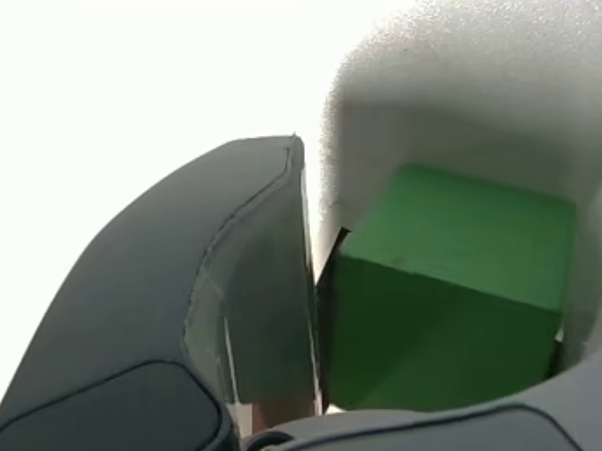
Is the point at (x=13, y=348) more remote from the camera than the point at (x=342, y=336)? Answer yes or no. Yes.
Depth estimate for the green cube @ (x=452, y=285), please. Report lengths in mm. Digits only. 115
Is the point at (x=77, y=387) nearer than 100 millimeters to the camera or not? Answer yes or no. Yes.
